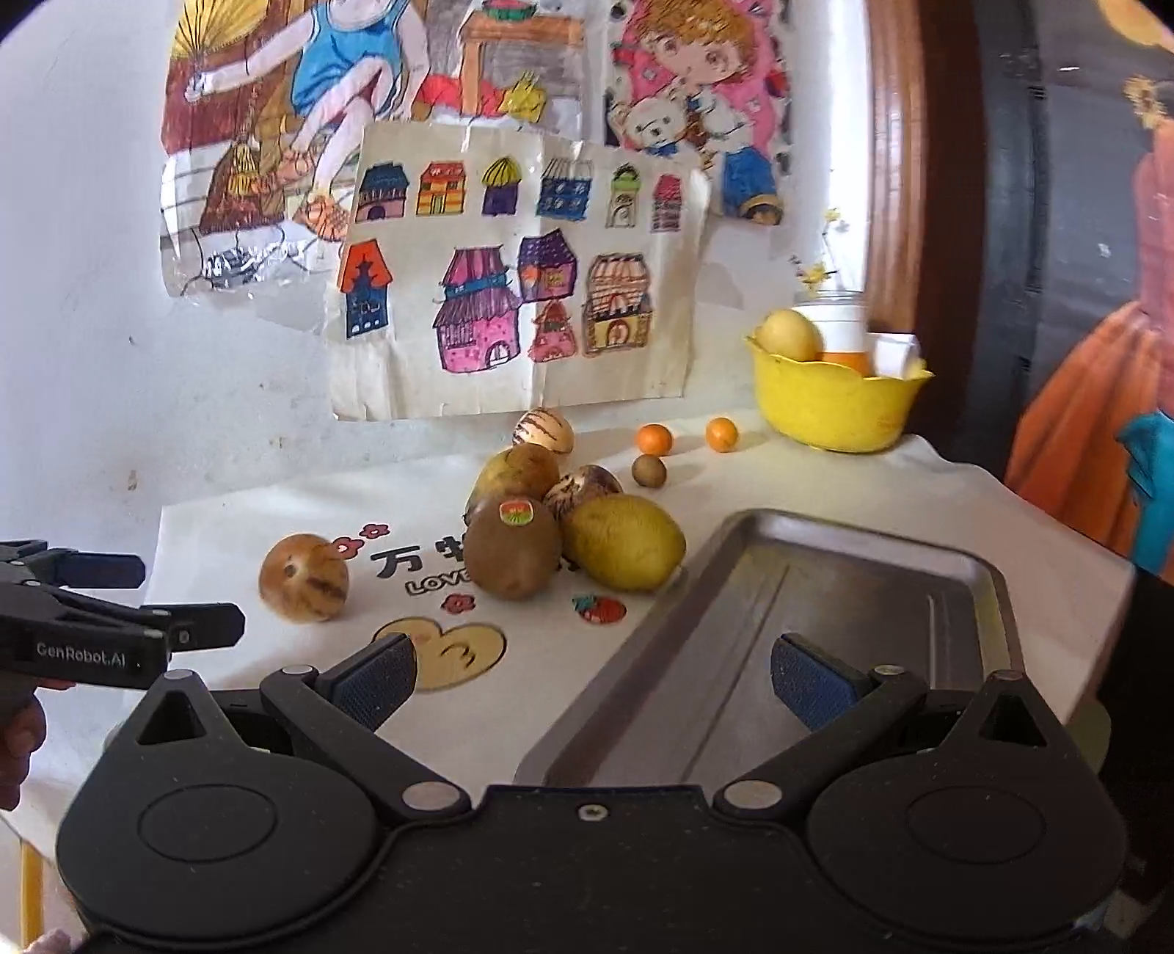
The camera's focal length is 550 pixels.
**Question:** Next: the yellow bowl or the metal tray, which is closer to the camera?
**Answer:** The metal tray, by the look of it.

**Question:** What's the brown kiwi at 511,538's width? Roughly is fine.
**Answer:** Around 5cm across.

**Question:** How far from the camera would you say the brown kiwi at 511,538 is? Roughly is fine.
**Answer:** 29cm.

